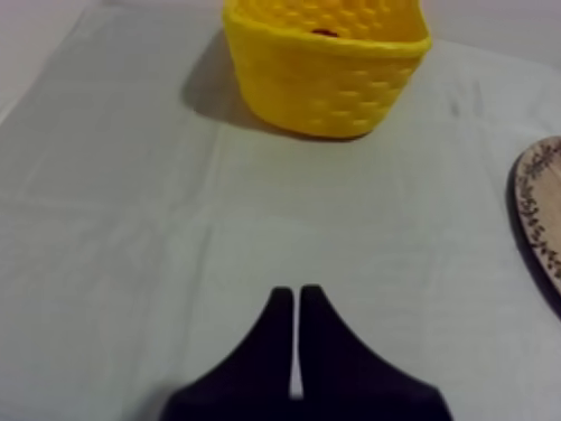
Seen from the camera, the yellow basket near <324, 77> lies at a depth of 356 millimeters.
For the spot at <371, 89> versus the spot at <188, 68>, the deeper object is the spot at <188, 68>.
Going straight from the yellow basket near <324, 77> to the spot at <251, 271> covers 173 millimeters.
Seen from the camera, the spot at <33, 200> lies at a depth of 339 millimeters.
